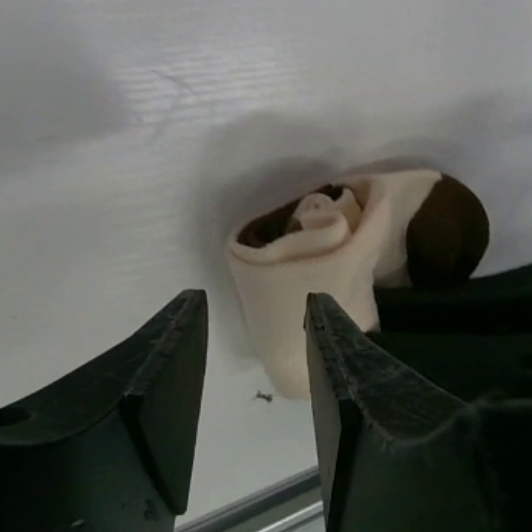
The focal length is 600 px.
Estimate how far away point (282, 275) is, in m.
0.210
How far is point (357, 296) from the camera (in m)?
0.230
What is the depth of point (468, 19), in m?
0.237
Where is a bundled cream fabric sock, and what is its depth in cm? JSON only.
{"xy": [338, 241], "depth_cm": 21.3}
